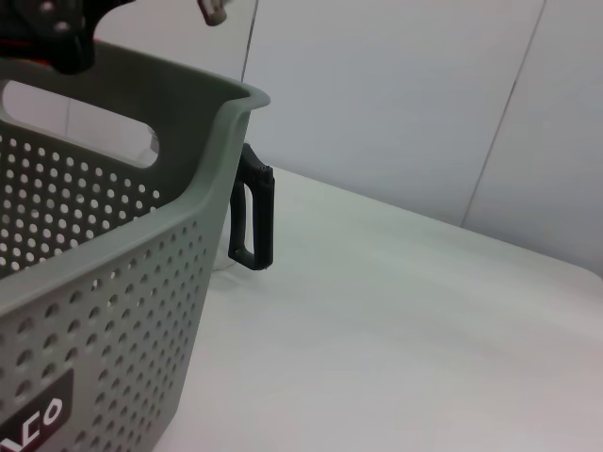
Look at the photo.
Estimate the camera's range to the spot at pixel (380, 17). Use m. No need to be exact. Tell me briefly.
Answer: Around 0.82 m.
Roughly how far is the spot at pixel (380, 17) from the spot at pixel (212, 255) in the actual scene, in m? No need to be exact. Tell me briefly.
Answer: roughly 0.64 m
Find the distance between the spot at pixel (280, 111) and the camera. Use m. No need to be exact. Tell me briefly.
Answer: 0.90 m.
depth of the spot at pixel (212, 255)
Use m. No need to be exact. Tell me briefly.
Answer: Looks like 0.29 m.
Can you measure the spot at pixel (559, 115) to the spot at pixel (457, 100), in m? No need to be exact. Tell me briefly.
Answer: Straight line: 0.14 m.
What is the distance between the camera and the spot at pixel (154, 339), in m? No need to be exact. Tell me briefly.
Answer: Around 0.25 m.
i need the depth for the spot at pixel (457, 100)
Use m. No need to be exact. Tell me briefly.
Answer: Around 0.83 m.
